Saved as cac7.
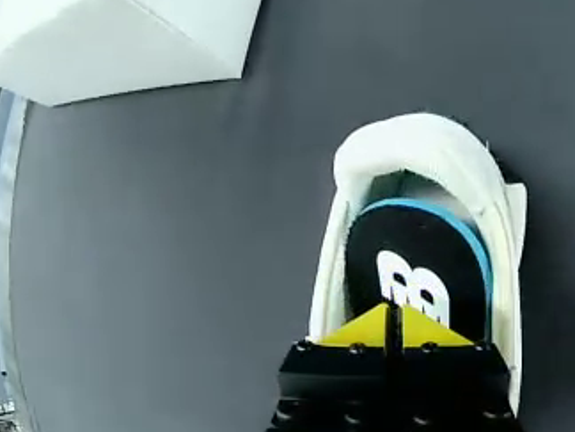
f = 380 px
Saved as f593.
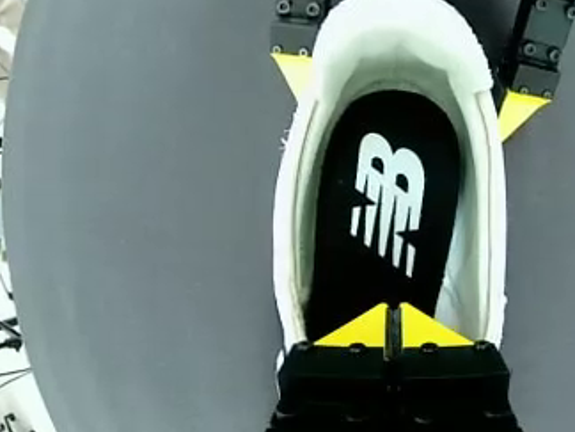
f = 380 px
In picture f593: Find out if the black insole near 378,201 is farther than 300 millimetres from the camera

no

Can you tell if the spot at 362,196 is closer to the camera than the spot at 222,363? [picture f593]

yes

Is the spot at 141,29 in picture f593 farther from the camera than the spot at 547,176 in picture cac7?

yes

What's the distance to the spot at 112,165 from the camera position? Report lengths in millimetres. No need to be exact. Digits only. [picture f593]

255

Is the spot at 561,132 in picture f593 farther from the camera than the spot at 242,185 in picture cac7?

no

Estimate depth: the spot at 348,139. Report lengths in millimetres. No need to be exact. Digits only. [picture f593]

153

